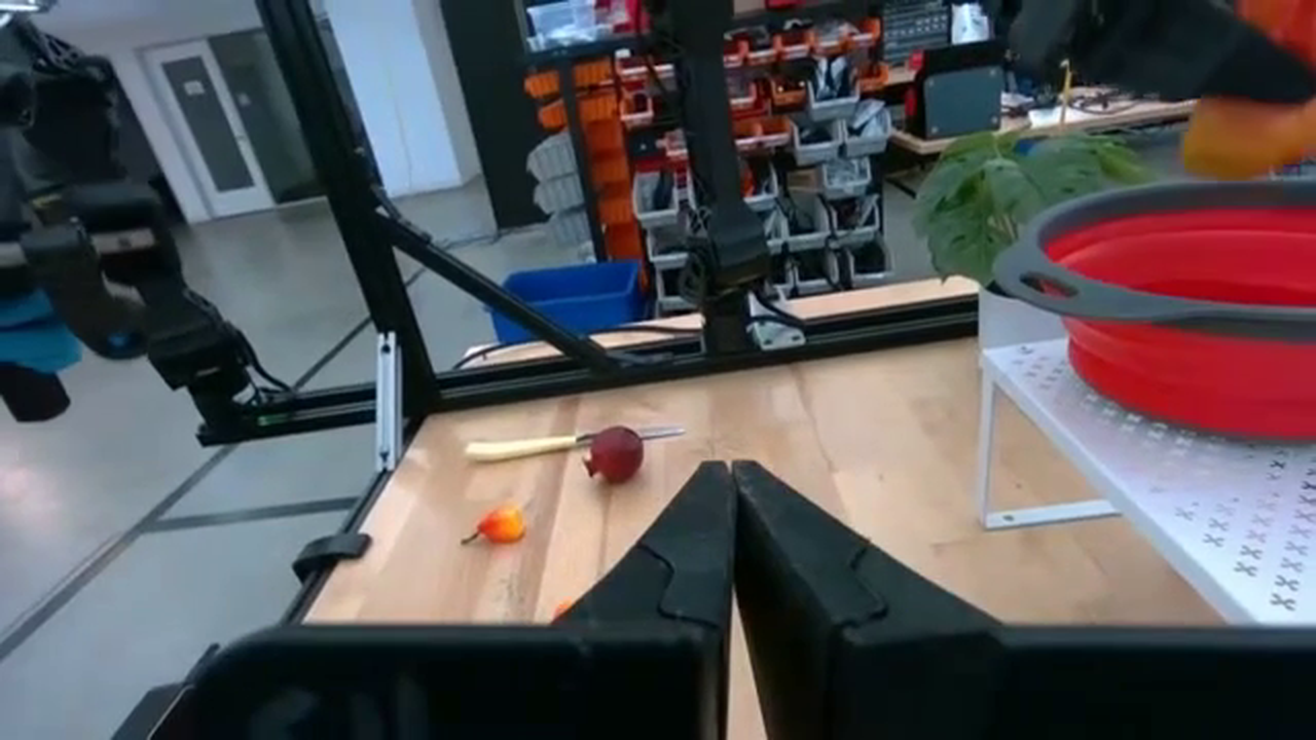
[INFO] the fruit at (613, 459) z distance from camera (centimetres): 57.5
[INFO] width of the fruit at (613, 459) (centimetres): 4.7
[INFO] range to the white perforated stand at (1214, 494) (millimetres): 277
